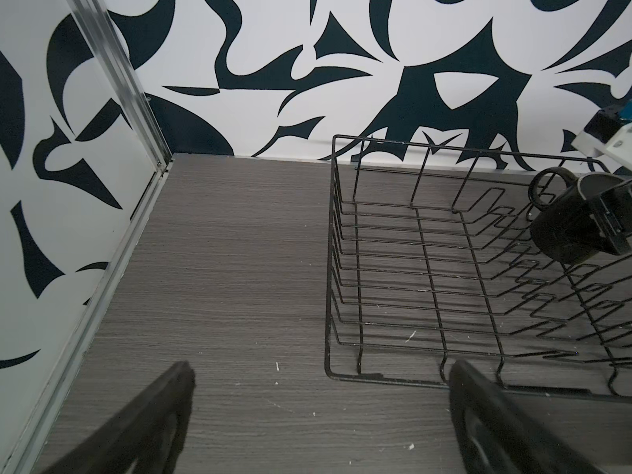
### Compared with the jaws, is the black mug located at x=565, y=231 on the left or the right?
Pretty sure it's right.

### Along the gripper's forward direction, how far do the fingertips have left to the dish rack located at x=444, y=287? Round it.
The dish rack located at x=444, y=287: 27 centimeters.

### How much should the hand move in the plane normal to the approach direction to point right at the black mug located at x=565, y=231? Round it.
It's 29 centimeters right and 5 centimeters down in the gripper's frame.

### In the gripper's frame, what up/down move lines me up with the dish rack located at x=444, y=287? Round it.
Move 17 centimeters down.

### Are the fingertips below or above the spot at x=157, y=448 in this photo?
The fingertips appear above the spot at x=157, y=448 in the photo.

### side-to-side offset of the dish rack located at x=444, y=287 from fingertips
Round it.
Maybe 20 centimeters right.

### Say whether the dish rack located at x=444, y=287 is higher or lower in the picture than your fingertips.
In the picture, the dish rack located at x=444, y=287 appears higher than the fingertips.

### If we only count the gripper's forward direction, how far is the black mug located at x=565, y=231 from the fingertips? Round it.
Approx. 21 centimeters.

